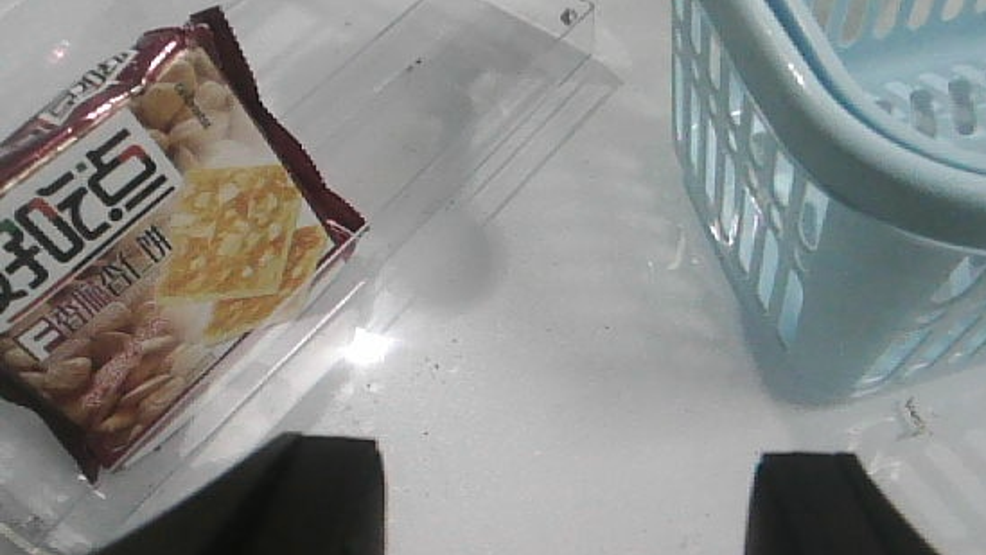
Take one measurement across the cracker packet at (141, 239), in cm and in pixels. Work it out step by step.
Actual size ~ 11.3 cm
Edge pixels: (37, 115), (235, 350)
Size in the image = sqrt((235 - 37)**2 + (350 - 115)**2) = 307 px
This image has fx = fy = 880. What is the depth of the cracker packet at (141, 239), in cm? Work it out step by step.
Distance = focal length * actual size / size in the image = 880 * 11.3 / 307 = 32.4 cm
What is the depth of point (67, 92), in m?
0.31
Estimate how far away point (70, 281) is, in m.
0.30
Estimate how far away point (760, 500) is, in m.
0.11
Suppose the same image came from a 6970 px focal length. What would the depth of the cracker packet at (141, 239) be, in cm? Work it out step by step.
Distance = focal length * actual size / size in the image = 6970 * 11.3 / 307 = 256.6 cm
